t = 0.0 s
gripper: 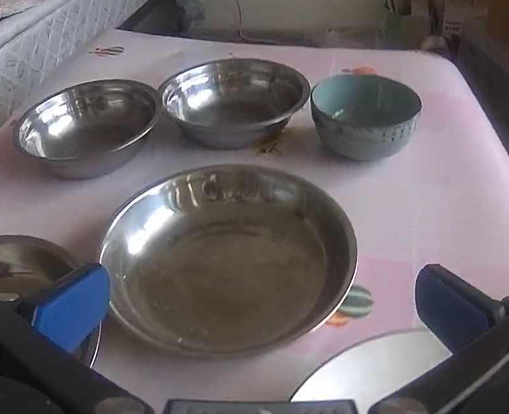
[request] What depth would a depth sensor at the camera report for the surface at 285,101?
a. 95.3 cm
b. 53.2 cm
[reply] b. 53.2 cm
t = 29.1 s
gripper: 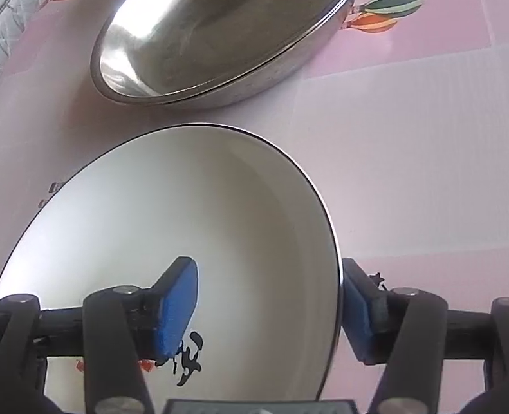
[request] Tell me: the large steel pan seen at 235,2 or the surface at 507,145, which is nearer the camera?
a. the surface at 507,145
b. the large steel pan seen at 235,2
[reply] a. the surface at 507,145
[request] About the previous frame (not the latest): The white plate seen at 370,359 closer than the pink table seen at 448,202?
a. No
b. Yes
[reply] b. Yes
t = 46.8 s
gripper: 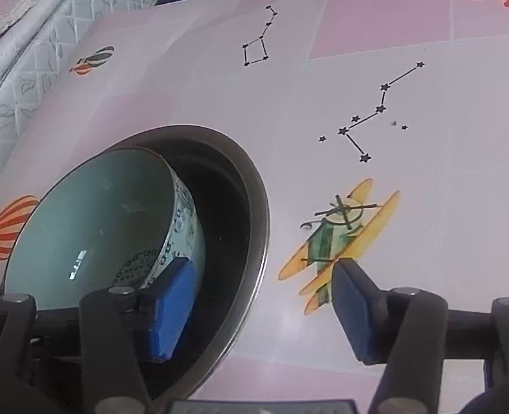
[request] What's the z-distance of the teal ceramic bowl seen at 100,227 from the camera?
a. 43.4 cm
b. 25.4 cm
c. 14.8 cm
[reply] b. 25.4 cm
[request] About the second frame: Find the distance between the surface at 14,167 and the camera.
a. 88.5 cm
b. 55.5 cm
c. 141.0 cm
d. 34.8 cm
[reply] d. 34.8 cm
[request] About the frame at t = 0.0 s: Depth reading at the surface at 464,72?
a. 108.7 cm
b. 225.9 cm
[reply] a. 108.7 cm
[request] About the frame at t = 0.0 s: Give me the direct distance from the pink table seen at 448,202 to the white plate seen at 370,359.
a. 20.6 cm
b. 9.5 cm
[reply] a. 20.6 cm
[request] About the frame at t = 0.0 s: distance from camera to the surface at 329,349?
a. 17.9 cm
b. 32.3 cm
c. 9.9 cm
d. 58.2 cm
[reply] b. 32.3 cm
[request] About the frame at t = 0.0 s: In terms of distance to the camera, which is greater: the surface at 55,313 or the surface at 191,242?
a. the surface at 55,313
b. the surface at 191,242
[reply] b. the surface at 191,242
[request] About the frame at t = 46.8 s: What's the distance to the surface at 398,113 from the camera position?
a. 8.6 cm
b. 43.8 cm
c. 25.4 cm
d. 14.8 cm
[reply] c. 25.4 cm
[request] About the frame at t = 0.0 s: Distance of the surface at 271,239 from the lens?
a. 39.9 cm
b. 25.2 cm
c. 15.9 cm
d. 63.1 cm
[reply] a. 39.9 cm
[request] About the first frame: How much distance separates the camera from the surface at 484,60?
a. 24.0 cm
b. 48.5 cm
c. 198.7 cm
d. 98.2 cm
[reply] d. 98.2 cm
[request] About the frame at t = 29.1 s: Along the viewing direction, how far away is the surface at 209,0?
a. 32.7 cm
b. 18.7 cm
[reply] a. 32.7 cm
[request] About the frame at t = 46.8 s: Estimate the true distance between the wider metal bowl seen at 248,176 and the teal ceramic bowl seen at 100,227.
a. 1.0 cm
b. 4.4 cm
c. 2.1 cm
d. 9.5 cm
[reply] d. 9.5 cm
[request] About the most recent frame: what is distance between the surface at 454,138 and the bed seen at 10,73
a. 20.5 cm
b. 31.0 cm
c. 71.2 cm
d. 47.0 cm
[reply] c. 71.2 cm
